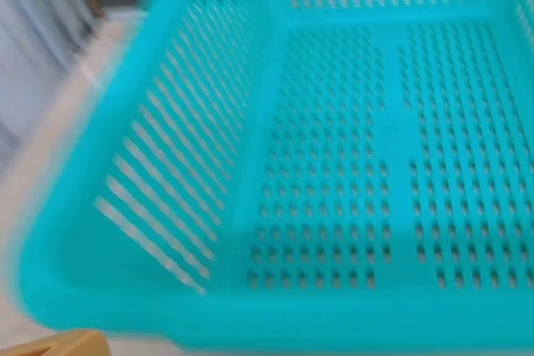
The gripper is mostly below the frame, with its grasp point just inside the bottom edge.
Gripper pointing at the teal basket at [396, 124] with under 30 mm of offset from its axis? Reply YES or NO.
NO
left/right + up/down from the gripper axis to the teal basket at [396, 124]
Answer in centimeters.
right 4.1 cm, down 3.4 cm
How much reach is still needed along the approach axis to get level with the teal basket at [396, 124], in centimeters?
about 22.6 cm
